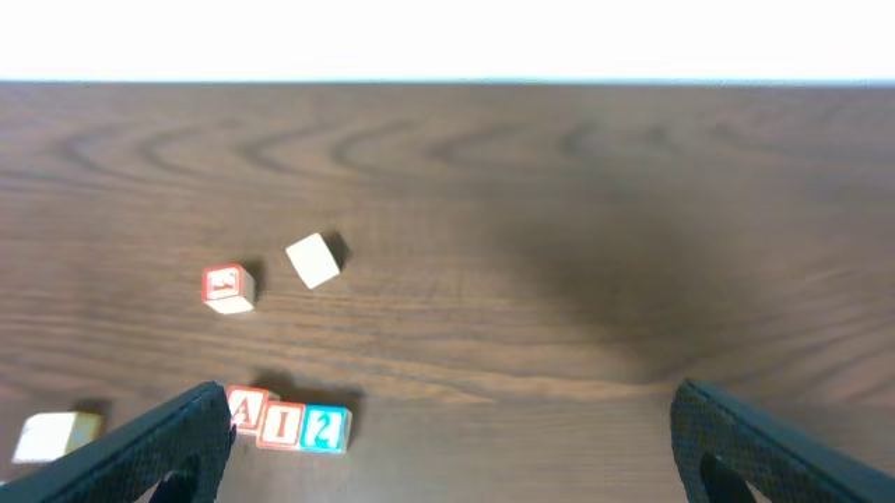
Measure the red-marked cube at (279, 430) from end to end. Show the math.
Physical size ≈ 3.1 cm
Endpoints: (277, 448), (283, 403)
Apparent size = √((283 - 277)² + (448 - 403)²) = 45 px
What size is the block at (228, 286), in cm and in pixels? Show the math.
Physical size ≈ 4.3 cm
Endpoints: (228, 264), (228, 313)
Apparent size = 313 - 264 = 49 px
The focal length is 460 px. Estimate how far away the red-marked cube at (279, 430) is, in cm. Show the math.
Depth = focal length · physical size / apparent size = 460 · 3.1 / 45 = 31.7 cm
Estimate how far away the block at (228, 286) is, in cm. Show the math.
Depth = focal length · physical size / apparent size = 460 · 4.3 / 49 = 40.4 cm
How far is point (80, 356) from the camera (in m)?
0.378
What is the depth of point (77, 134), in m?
0.480
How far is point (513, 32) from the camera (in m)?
0.488
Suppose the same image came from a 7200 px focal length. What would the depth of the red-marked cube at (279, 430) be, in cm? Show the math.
Depth = focal length · physical size / apparent size = 7200 · 3.1 / 45 = 496.0 cm
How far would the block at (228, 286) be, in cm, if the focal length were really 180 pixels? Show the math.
Depth = focal length · physical size / apparent size = 180 · 4.3 / 49 = 15.8 cm
